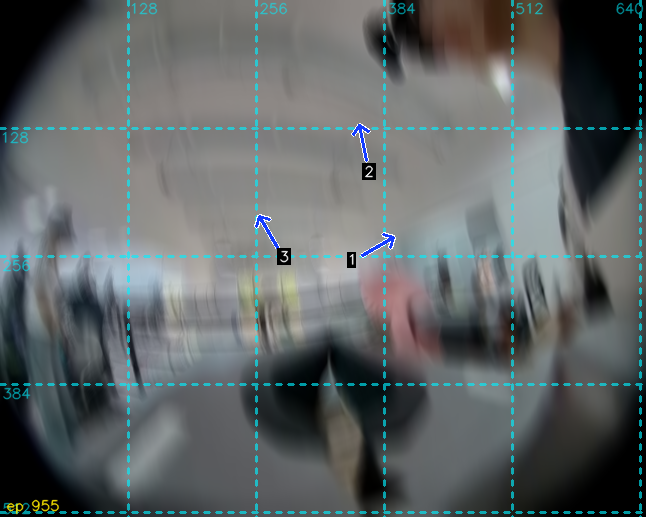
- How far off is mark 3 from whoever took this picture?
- 4.85 m
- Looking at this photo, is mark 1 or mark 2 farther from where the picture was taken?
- mark 1
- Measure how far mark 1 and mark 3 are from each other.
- 4.34 m
